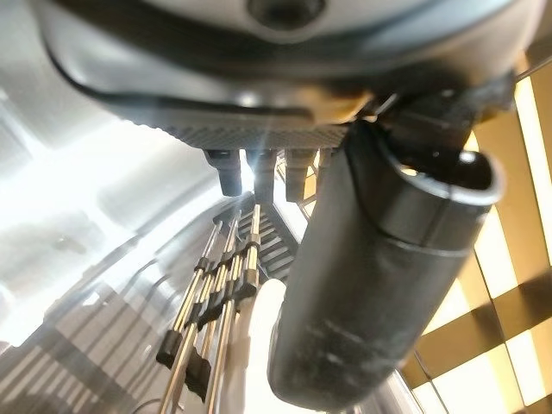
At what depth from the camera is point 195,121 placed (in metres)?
0.061

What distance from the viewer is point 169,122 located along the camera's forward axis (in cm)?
6.1

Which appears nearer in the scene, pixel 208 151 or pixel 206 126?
pixel 206 126

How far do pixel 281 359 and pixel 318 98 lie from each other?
7.2 centimetres

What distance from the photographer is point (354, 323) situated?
0.062 metres

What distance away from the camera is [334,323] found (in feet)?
0.211

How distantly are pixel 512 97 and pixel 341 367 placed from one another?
7.4cm

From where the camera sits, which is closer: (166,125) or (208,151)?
(166,125)

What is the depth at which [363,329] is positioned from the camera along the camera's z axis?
6.2cm

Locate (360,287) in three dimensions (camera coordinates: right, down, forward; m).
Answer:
(0.016, 0.015, 0.057)

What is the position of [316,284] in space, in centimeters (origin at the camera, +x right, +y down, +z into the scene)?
(0.7, 1.6, 6.3)

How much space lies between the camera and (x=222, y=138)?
74 millimetres

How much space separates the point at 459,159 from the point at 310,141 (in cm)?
3.8

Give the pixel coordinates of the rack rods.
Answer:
(216,294)

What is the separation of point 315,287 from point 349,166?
0.099ft

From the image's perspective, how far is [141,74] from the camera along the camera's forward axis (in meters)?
0.048

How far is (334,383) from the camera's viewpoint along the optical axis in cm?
7.4

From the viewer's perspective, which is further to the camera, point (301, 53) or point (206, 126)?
point (206, 126)
